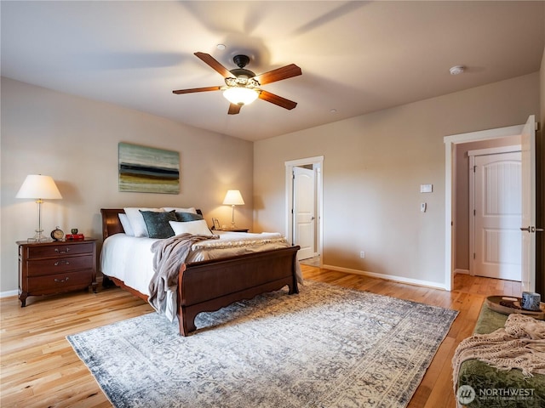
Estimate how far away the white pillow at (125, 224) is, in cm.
394.5
